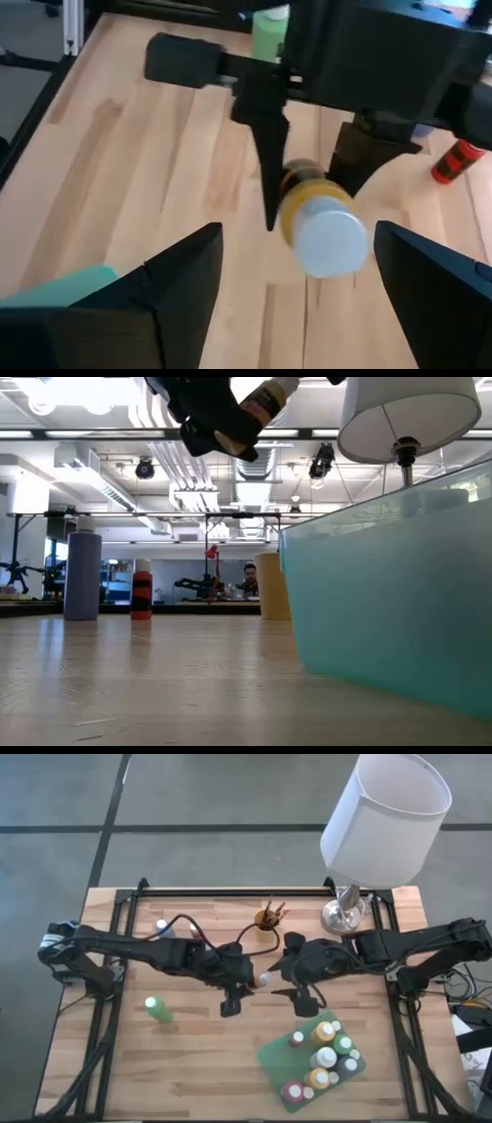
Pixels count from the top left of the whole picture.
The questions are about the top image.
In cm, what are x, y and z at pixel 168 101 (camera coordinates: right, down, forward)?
(-11.0, -12.0, 48.7)

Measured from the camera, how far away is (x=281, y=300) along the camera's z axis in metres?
0.36

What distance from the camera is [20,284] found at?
0.36m

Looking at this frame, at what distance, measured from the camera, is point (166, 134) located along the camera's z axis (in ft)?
1.51

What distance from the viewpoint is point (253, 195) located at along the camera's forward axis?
41.9 cm

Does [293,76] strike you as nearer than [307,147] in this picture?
Yes

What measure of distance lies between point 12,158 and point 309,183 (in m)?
0.42

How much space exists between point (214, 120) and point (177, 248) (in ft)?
1.32

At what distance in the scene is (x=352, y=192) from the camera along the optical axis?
187 millimetres

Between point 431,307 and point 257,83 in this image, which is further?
point 257,83

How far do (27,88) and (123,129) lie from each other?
1.42 meters

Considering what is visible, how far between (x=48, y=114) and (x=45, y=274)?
22.0 centimetres

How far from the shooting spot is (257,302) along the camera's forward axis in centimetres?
35.7

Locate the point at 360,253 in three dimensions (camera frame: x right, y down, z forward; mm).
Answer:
(41, 25, 116)

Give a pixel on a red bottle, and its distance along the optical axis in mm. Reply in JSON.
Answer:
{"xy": [457, 162], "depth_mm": 396}

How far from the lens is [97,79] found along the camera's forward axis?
1.647 feet

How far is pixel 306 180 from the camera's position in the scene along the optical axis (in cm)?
16.1

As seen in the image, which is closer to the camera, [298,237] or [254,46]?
[298,237]

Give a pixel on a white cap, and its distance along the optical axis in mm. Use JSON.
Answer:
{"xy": [328, 241], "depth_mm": 115}
